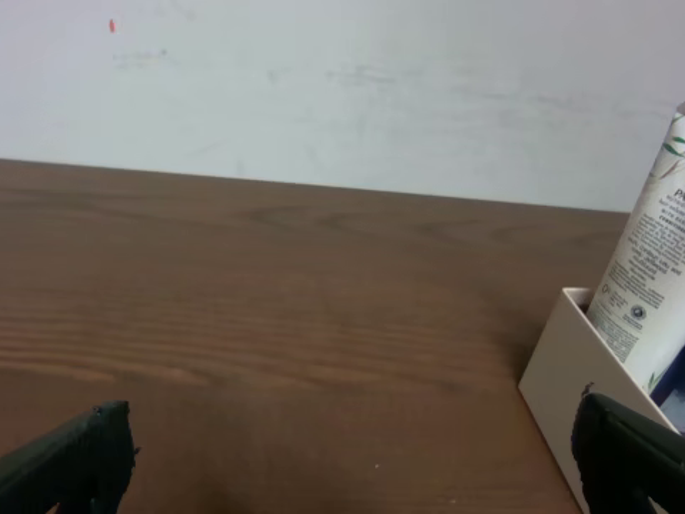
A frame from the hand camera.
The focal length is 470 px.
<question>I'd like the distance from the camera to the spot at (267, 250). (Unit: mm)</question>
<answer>Approximately 462 mm.</answer>
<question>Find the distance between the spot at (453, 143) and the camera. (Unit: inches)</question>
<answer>Approximately 23.2 in.</answer>
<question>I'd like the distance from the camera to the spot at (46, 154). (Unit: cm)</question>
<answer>Approximately 56.7 cm.</answer>
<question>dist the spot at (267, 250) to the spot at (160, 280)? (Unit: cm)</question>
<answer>Approximately 10.7 cm.</answer>
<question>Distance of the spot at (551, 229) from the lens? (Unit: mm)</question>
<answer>Approximately 586 mm.</answer>
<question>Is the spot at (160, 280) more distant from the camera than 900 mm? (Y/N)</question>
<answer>N.</answer>
